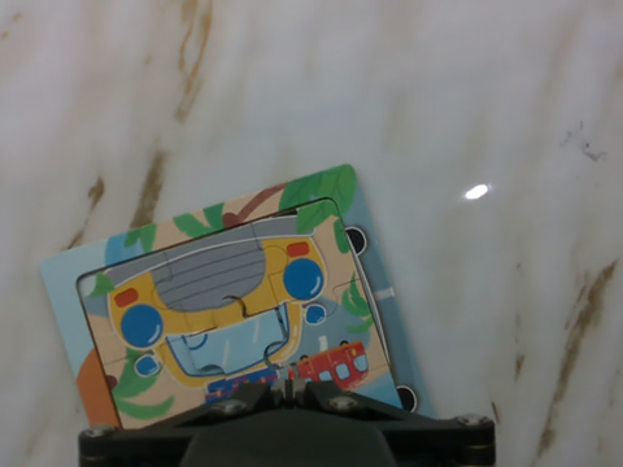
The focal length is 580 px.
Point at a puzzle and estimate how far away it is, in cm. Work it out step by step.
Position in the image: (225, 299)
Endpoints: (79, 381), (390, 284)
Size in pixels = sqrt((390 - 79)^2 + (381 - 284)^2) = 326 px
Real size: about 14.5 cm
Depth = focal length * real size / size in pixels = 580 * 14.5 / 326 = 25.8 cm
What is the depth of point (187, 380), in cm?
26.0
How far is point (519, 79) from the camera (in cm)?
27.8
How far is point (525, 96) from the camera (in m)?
0.278
